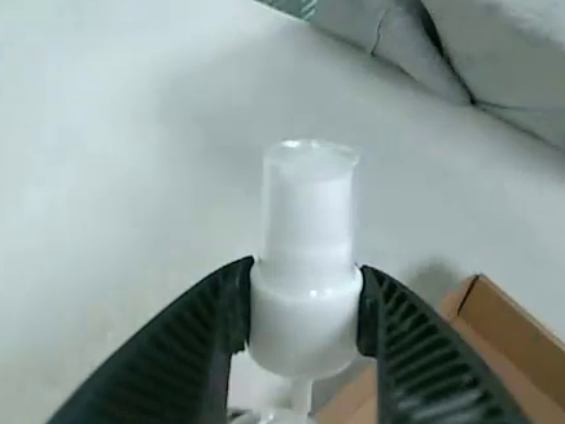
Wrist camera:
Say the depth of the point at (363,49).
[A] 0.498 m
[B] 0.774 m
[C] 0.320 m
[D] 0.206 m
[A] 0.498 m
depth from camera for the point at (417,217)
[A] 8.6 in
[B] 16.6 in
[B] 16.6 in
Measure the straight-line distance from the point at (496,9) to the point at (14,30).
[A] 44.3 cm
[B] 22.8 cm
[A] 44.3 cm
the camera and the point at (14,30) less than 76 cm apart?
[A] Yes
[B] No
[A] Yes
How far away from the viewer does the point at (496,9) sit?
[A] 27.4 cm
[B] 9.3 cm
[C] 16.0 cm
[A] 27.4 cm
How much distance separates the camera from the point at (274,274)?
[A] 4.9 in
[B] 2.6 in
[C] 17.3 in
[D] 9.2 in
[A] 4.9 in
